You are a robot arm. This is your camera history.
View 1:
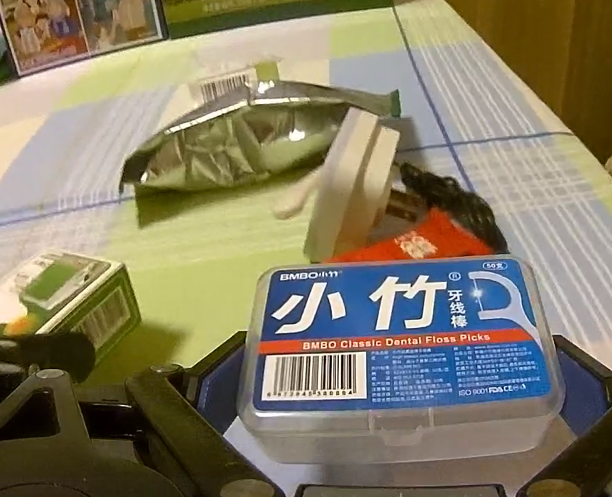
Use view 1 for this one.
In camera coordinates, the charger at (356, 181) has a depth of 22.6 centimetres.
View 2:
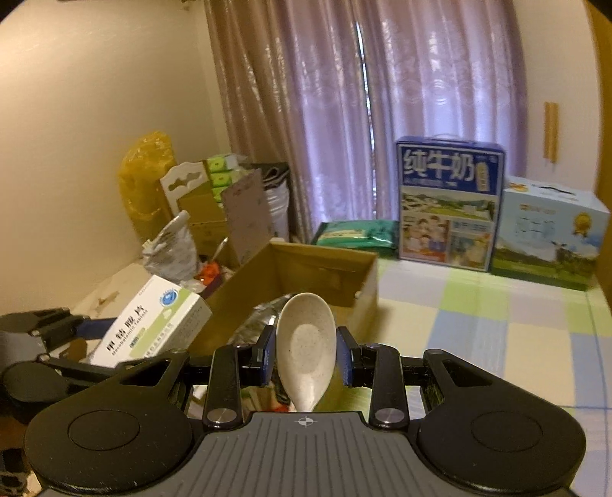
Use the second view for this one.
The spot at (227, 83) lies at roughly 162.0 centimetres from the camera.
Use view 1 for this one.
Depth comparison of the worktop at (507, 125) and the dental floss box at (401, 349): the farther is the worktop.
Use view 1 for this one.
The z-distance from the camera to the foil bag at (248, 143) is 31.7 centimetres.
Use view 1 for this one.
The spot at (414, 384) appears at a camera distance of 11.4 centimetres.
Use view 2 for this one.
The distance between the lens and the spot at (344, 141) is 153.2 centimetres.
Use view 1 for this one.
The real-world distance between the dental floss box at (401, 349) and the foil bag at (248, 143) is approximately 22.3 centimetres.
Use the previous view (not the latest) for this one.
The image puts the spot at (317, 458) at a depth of 12.6 centimetres.
